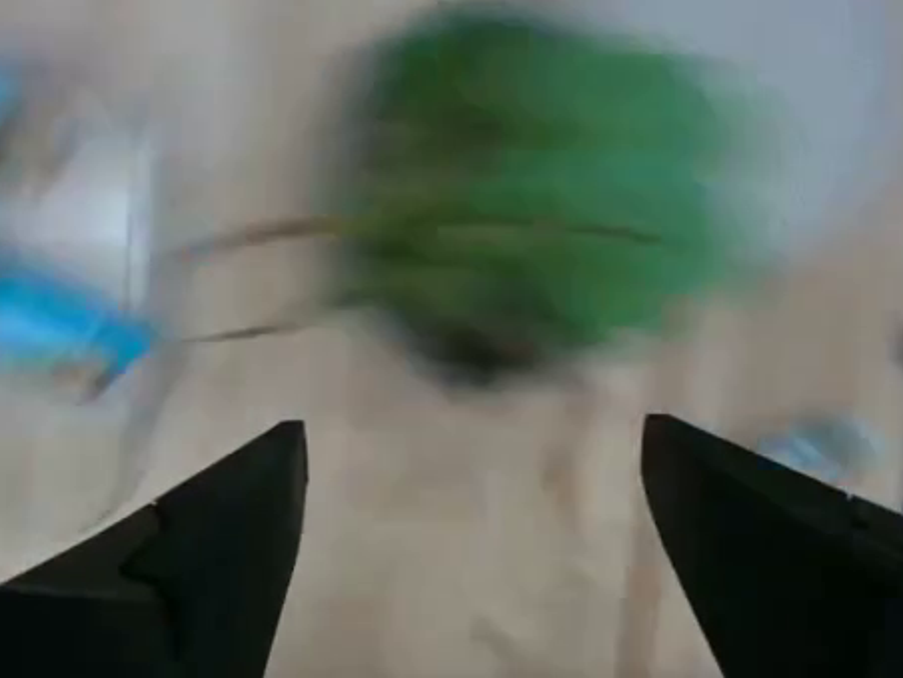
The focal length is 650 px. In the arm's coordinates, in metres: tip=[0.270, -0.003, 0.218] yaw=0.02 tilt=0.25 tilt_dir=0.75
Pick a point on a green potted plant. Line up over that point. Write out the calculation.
Green potted plant: at (544, 211)
Spot straight below the gripper: (349, 281)
Gap right in the image: about 0.103 m
Gap up in the image: about 0.035 m
Image right, in the arm's axes = (cos(yaw), sin(yaw)) = (cos(0.02), sin(0.02)) = (1.000, 0.020)
Image up, in the arm's axes = (-sin(yaw), cos(yaw)) = (-0.020, 1.000)
Move = gap right * image right + gap up * image up = 0.103 * (1.000, 0.020) + 0.035 * (-0.020, 1.000) = (0.102, 0.037) m
Target = tip + move = (0.270, -0.003) + (0.102, 0.037) = (0.372, 0.034) m
Distance to move = sqrt(0.102^2 + 0.037^2) = 0.109 m
Lined up before the move (within 0.02 m)? 0.109 >= 0.02, so no
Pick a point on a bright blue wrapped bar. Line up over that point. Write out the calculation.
Bright blue wrapped bar: at (26, 319)
Spot straight below the gripper: (349, 281)
Gap right in the image: about -0.156 m
Gap up in the image: about -0.013 m
Image right, in the arm's axes = (cos(yaw), sin(yaw)) = (cos(0.02), sin(0.02)) = (1.000, 0.020)
Image up, in the arm's axes = (-sin(yaw), cos(yaw)) = (-0.020, 1.000)
Move = gap right * image right + gap up * image up = -0.156 * (1.000, 0.020) + (-0.013) * (-0.020, 1.000) = (-0.156, -0.016) m
Target = tip + move = (0.270, -0.003) + (-0.156, -0.016) = (0.114, -0.019) m
Distance to move = sqrt((-0.156)^2 + (-0.016)^2) = 0.157 m
Lined up before the move (within 0.02 m)? 0.157 >= 0.02, so no
